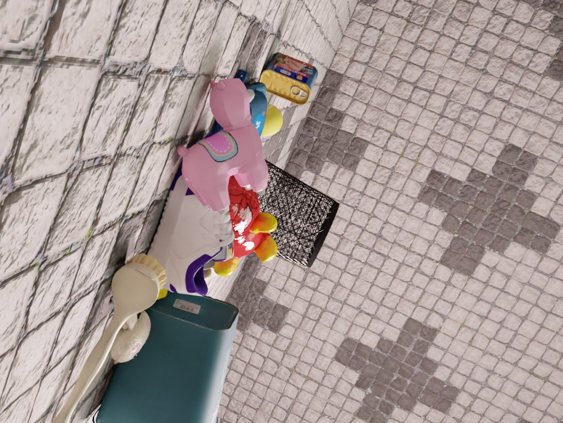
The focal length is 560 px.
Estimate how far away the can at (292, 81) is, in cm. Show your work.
Edge pixels: (261, 73), (310, 92)
True size across the view ≈ 10.0 cm
Size in pixels = √((310 − 261)² + (92 − 73)²) = 53 px
Distance from the camera = focal length × true size ÷ size in pixels = 560 × 10.0 ÷ 53 = 105.7 cm
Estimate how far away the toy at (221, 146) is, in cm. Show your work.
Edge pixels: (229, 78), (255, 191)
True size across the view ≈ 14.9 cm
Size in pixels = √((255 − 229)² + (191 − 78)²) = 116 px
Distance from the camera = focal length × true size ÷ size in pixels = 560 × 14.9 ÷ 116 = 71.9 cm
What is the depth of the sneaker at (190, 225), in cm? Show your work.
Edge pixels: (178, 170), (205, 295)
True size across the view ≈ 18.2 cm
Size in pixels = √((205 − 178)² + (295 − 170)²) = 128 px
Distance from the camera = focal length × true size ÷ size in pixels = 560 × 18.2 ÷ 128 = 79.6 cm
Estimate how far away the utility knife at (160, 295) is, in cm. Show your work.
Edge pixels: (111, 301), (168, 292)
True size across the view ≈ 8.4 cm
Size in pixels = √((168 − 111)² + (301 − 292)²) = 58 px
Distance from the camera = focal length × true size ÷ size in pixels = 560 × 8.4 ÷ 58 = 81.1 cm
